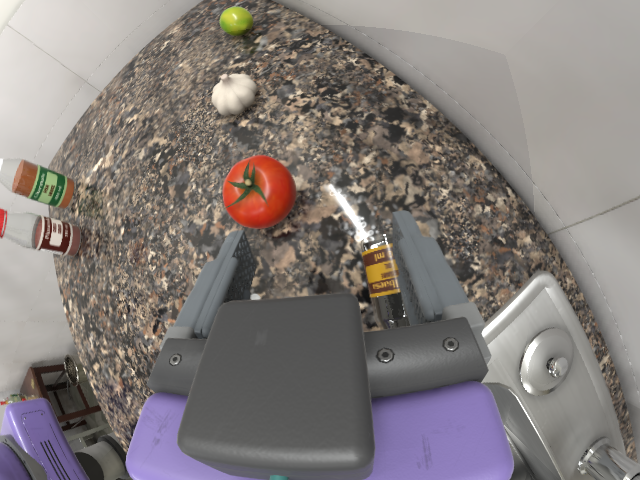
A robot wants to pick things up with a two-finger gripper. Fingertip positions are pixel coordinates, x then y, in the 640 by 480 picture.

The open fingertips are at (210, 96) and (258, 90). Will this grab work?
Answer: Yes

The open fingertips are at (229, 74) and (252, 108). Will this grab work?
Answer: Yes

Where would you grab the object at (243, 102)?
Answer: [[219, 80], [250, 110]]

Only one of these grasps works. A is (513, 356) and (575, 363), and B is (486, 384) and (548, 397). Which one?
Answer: A

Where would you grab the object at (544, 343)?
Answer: [[514, 355], [572, 367]]

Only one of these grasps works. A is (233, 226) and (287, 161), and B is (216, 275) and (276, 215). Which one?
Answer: A

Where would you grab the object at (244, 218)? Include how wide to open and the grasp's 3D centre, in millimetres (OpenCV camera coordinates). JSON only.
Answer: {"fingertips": [[233, 232], [291, 158]], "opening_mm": 86, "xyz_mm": [-52, -40, 239]}

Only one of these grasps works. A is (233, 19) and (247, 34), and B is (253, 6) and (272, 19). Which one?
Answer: A

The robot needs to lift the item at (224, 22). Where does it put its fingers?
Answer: [[218, 29], [259, 24]]

